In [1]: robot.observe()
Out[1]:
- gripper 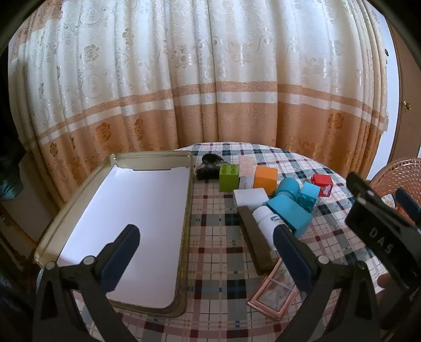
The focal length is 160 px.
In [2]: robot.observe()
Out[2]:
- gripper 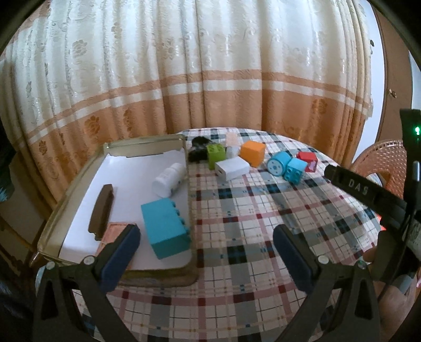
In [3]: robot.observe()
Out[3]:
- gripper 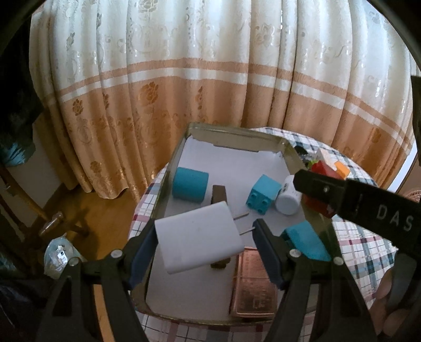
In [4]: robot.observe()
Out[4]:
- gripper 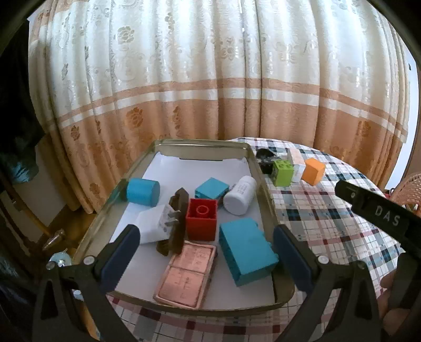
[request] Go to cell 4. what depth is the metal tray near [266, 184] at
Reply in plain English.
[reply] I'd say 7.9 inches.
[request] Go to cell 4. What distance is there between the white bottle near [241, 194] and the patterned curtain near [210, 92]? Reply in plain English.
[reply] About 14.3 inches apart.
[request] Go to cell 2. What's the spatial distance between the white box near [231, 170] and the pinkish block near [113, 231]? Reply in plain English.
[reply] Somewhere around 8.1 inches.
